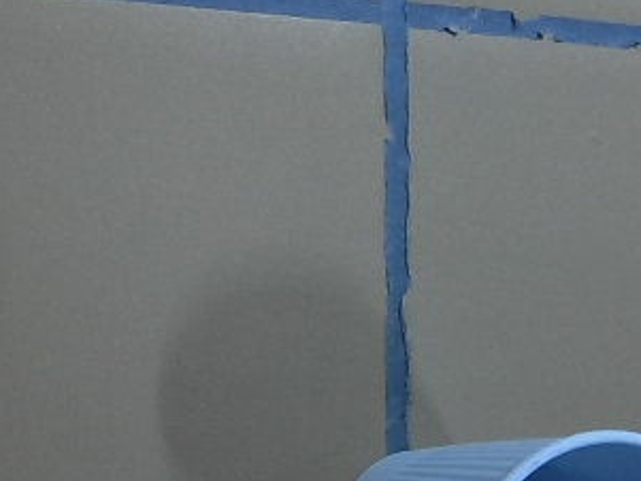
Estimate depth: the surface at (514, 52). The surface at (514, 52) sits 37.0 centimetres from the camera.
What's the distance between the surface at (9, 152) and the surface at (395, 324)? Straight-line distance, the surface at (9, 152) to the surface at (395, 324): 14.0 centimetres.
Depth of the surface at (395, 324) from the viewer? The surface at (395, 324) appears at a camera distance of 34.2 centimetres.
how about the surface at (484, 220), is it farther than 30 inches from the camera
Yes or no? no
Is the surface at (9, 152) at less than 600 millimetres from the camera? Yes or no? yes
